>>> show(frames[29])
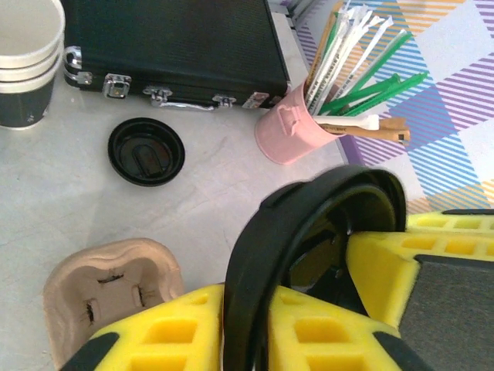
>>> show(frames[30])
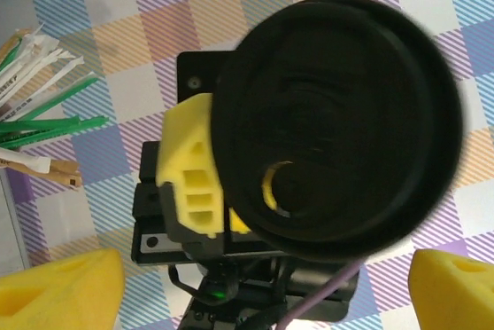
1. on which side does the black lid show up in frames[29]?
left
